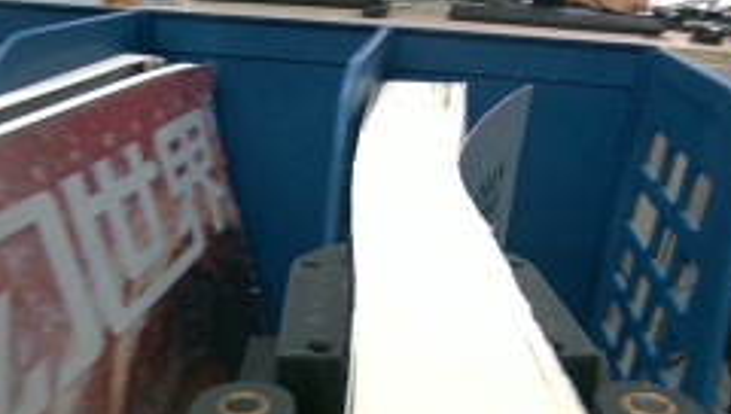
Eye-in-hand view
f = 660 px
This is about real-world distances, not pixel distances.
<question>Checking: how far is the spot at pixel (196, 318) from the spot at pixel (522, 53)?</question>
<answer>Close to 13.0 cm.</answer>
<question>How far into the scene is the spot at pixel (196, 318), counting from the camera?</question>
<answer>Maybe 19.5 cm.</answer>
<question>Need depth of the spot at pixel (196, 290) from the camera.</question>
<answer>19.7 cm or so.</answer>
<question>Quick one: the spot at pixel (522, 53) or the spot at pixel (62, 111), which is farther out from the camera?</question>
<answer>The spot at pixel (522, 53), it's more distant.</answer>
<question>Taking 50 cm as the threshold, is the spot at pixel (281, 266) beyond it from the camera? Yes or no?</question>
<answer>no</answer>
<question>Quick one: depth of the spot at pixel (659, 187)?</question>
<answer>Roughly 18.5 cm from the viewpoint.</answer>
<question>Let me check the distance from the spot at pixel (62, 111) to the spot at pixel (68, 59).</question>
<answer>About 3.0 cm, straight-line.</answer>
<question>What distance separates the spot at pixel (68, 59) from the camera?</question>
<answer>Close to 18.0 cm.</answer>
